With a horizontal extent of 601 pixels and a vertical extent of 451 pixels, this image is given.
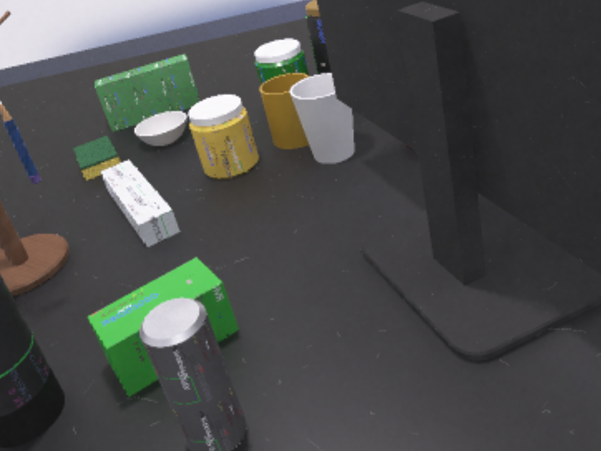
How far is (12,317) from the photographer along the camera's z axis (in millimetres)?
575

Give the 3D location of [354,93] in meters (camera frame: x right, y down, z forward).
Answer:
(0.066, -0.162, 0.787)

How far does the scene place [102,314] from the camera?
644 mm

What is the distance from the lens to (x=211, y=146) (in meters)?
0.924

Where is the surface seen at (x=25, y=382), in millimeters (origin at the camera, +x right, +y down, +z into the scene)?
(-248, 140, 593)

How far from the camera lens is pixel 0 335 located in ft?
1.847

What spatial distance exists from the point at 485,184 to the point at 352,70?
252 millimetres

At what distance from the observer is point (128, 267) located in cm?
81.9

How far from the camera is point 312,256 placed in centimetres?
75.9

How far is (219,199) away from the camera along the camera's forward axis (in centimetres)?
91.2

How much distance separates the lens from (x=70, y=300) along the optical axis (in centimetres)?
78.6

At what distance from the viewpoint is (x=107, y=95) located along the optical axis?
1.174m

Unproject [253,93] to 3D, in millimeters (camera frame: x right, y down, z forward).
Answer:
(-91, -253, 1224)
